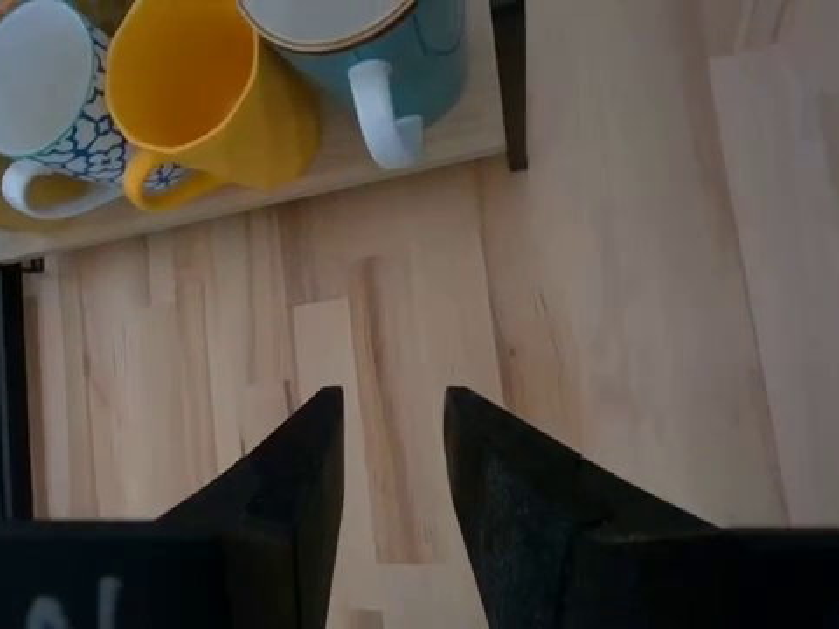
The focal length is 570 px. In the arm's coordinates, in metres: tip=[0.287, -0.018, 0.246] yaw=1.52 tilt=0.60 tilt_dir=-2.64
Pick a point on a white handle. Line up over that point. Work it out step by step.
White handle: at (392, 137)
Going straight down, the gripper lands at: (512, 413)
Offset right in the picture ≈ -0.033 m
Offset up in the picture ≈ 0.116 m
Picture right, in the arm's axes = (cos(yaw), sin(yaw)) = (cos(1.52), sin(1.52)) = (0.051, 0.999)
Picture up, in the arm's axes = (-sin(yaw), cos(yaw)) = (-0.999, 0.051)
Move = offset right × picture right + offset up × picture up = -0.033 × (0.051, 0.999) + 0.116 × (-0.999, 0.051) = (-0.118, -0.027) m
Goal = tip + move = (0.287, -0.018) + (-0.118, -0.027) = (0.169, -0.045) m
Length of the move = √((-0.118)² + (-0.027)²) = 0.121 m
Lined up already (within 0.02 m)? 0.121 ≥ 0.02, so no
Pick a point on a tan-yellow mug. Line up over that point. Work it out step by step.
Tan-yellow mug: at (252, 114)
Going straight down, the gripper lands at: (512, 413)
Offset right in the picture ≈ -0.101 m
Offset up in the picture ≈ 0.140 m
Picture right, in the arm's axes = (cos(yaw), sin(yaw)) = (cos(1.52), sin(1.52)) = (0.051, 0.999)
Picture up, in the arm's axes = (-sin(yaw), cos(yaw)) = (-0.999, 0.051)
Move = offset right × picture right + offset up × picture up = -0.101 × (0.051, 0.999) + 0.140 × (-0.999, 0.051) = (-0.145, -0.094) m
Goal = tip + move = (0.287, -0.018) + (-0.145, -0.094) = (0.142, -0.112) m
Length of the move = √((-0.145)² + (-0.094)²) = 0.173 m
Lined up already (within 0.02 m)? 0.173 ≥ 0.02, so no
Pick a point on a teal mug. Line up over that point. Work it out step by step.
Teal mug: at (380, 51)
Going straight down, the gripper lands at: (512, 413)
Offset right in the picture ≈ -0.031 m
Offset up in the picture ≈ 0.143 m
Picture right, in the arm's axes = (cos(yaw), sin(yaw)) = (cos(1.52), sin(1.52)) = (0.051, 0.999)
Picture up, in the arm's axes = (-sin(yaw), cos(yaw)) = (-0.999, 0.051)
Move = offset right × picture right + offset up × picture up = -0.031 × (0.051, 0.999) + 0.143 × (-0.999, 0.051) = (-0.144, -0.024) m
Goal = tip + move = (0.287, -0.018) + (-0.144, -0.024) = (0.143, -0.042) m
Length of the move = √((-0.144)² + (-0.024)²) = 0.146 m
Lined up already (within 0.02 m)? 0.146 ≥ 0.02, so no
